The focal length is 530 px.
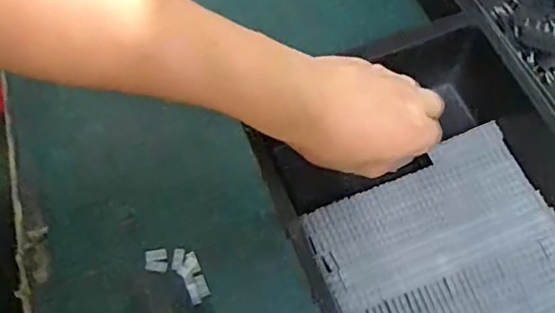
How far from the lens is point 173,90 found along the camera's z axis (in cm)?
31.2

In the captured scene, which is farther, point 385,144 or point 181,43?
point 385,144

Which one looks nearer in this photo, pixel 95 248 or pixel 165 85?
pixel 165 85

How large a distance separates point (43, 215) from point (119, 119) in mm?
103

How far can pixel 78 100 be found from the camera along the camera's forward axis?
486 millimetres

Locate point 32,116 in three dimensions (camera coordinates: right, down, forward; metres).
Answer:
(-0.222, -0.037, 0.479)

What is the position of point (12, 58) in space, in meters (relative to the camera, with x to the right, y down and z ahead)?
(-0.146, -0.054, 0.292)

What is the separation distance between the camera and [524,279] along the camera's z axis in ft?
1.198

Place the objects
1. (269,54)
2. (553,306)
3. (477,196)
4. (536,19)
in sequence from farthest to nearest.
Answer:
(536,19) > (477,196) > (553,306) > (269,54)

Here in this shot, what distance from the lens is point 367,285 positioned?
14.60 inches

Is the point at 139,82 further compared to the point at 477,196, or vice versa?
the point at 477,196

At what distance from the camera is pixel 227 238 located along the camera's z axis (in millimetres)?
412

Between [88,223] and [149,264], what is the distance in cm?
6.6

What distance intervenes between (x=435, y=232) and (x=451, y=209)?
0.022 meters

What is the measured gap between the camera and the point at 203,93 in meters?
0.313

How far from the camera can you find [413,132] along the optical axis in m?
0.342

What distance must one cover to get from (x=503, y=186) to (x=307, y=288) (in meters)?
0.163

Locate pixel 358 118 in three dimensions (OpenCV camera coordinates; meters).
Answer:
(0.051, -0.024, 0.333)

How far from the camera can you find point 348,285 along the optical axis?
0.371 meters

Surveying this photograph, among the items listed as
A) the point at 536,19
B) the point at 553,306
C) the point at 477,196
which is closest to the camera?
the point at 553,306

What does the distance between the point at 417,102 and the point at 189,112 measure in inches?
8.15

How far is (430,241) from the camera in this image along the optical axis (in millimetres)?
382

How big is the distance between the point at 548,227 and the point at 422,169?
0.096m
